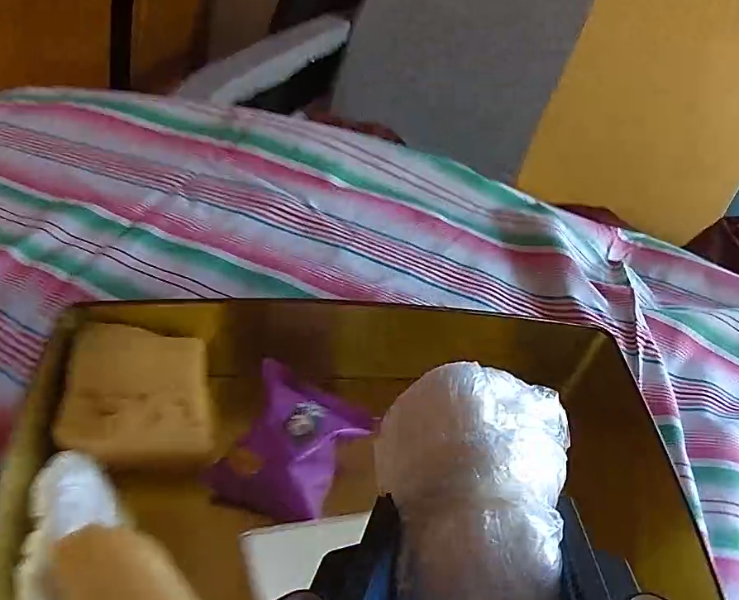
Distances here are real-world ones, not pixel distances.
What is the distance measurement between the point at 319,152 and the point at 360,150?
34mm

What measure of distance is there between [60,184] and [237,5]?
1.025 m

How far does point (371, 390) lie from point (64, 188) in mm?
305

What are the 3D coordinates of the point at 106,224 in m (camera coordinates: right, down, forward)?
(-0.190, -0.059, 0.328)

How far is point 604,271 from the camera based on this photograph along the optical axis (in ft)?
1.209

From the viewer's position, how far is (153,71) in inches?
39.84

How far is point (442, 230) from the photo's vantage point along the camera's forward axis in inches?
14.60

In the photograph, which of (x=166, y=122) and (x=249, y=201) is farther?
(x=166, y=122)

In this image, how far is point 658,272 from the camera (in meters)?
0.445

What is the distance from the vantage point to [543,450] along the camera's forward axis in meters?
0.103

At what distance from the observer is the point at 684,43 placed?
2.154 ft

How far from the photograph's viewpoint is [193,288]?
297 millimetres

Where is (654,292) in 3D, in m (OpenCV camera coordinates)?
(0.261, -0.013, 0.418)

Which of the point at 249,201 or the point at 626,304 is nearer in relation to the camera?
the point at 626,304

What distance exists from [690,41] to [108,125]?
84.5cm

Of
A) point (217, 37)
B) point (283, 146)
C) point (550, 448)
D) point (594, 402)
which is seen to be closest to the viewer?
point (550, 448)

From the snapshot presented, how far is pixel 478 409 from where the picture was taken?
0.346 feet

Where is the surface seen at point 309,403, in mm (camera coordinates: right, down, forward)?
(-26, 44, 214)

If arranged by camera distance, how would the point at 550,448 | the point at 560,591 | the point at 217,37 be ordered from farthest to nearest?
1. the point at 217,37
2. the point at 550,448
3. the point at 560,591

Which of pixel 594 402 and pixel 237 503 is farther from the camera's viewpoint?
pixel 594 402

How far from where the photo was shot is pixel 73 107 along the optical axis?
0.446 m

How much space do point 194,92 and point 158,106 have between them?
0.349 feet

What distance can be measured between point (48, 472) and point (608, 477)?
0.259 meters
